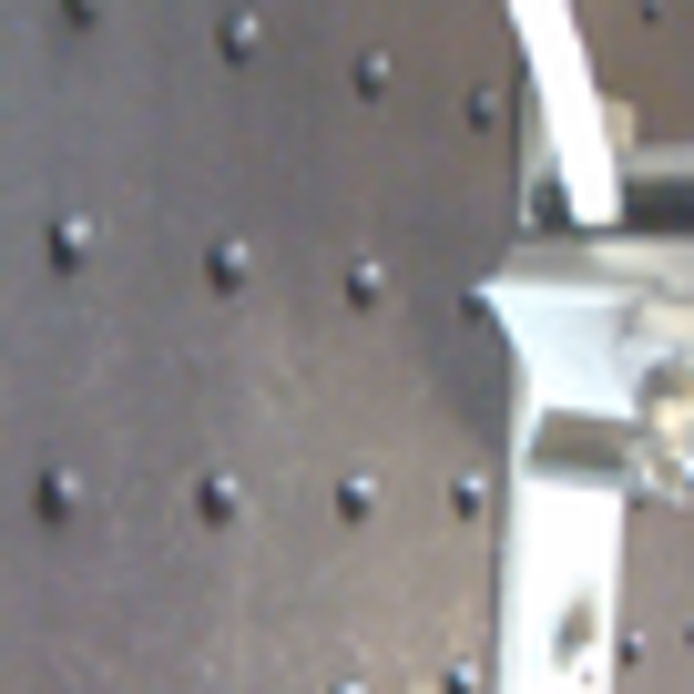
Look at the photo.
**Question:** Pixel column 627, row 525 is how far from the camera?
A) 4.6 in
B) 15.1 in
C) 27.3 in
D) 8.3 in
**Answer:** D

**Question:** what is distance between pixel column 607, row 5 and pixel column 627, row 525
A) 30.4 in
B) 14.1 in
C) 3.0 in
D) 6.6 in
**Answer:** C

**Question:** How far back from the lens is pixel column 147, row 290?
A) 9.5 in
B) 3.4 in
C) 5.7 in
**Answer:** C

**Question:** does pixel column 56, row 86 sit closer to the lens than pixel column 443, row 413 does
A) Yes
B) No
**Answer:** A

**Question:** Depth to pixel column 158, row 413, please.
A) 1.4 in
B) 5.7 in
C) 2.8 in
**Answer:** B

